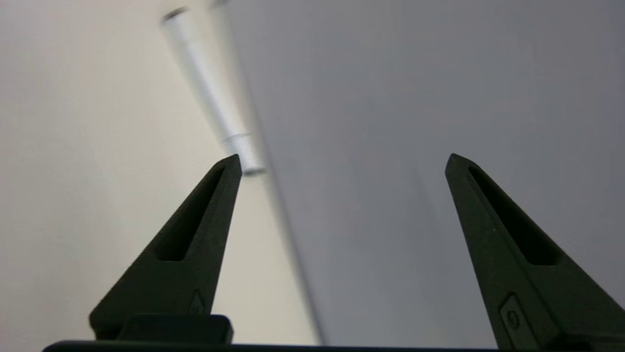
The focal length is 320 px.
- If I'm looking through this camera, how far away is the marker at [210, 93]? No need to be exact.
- It's about 32cm away.
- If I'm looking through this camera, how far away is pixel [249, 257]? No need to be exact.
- It's about 30cm away.
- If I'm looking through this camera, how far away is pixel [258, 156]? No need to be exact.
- It's about 33cm away.
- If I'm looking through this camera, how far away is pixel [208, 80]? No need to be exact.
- It's about 33cm away.
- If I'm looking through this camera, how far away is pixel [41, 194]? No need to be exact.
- It's about 20cm away.
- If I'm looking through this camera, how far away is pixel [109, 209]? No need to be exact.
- It's about 23cm away.
